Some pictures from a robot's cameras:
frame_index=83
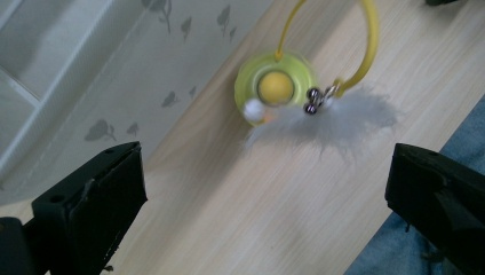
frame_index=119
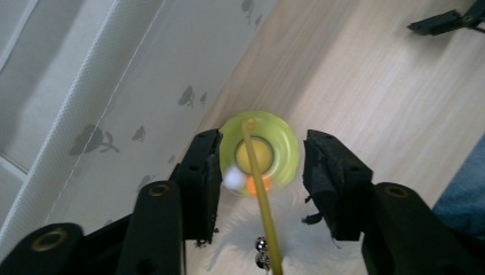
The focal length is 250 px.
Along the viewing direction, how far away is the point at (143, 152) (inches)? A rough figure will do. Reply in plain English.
I'd say 8 in.
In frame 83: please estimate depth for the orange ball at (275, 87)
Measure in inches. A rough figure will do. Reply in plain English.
It's 10 in away.
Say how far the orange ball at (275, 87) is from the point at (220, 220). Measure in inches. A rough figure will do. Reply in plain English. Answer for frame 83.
Straight line: 7 in.
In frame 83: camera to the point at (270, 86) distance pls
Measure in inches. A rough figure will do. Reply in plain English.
Approximately 10 in.
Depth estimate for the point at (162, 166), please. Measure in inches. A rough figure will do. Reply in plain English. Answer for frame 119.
10 in from the camera.
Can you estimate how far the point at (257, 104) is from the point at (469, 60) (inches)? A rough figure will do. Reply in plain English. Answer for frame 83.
That's roughly 10 in.
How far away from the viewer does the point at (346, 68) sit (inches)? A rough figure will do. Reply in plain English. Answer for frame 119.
It's about 11 in away.
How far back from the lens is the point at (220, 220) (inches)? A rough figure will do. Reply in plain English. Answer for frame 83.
That's 12 in.
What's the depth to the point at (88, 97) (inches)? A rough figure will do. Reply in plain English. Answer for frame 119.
It's 4 in away.
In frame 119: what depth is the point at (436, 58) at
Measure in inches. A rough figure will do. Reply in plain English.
About 11 in from the camera.
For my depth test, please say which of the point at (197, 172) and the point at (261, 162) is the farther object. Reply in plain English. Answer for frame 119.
The point at (261, 162) is farther.
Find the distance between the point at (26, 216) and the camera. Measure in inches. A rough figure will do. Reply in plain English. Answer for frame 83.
13 in from the camera.
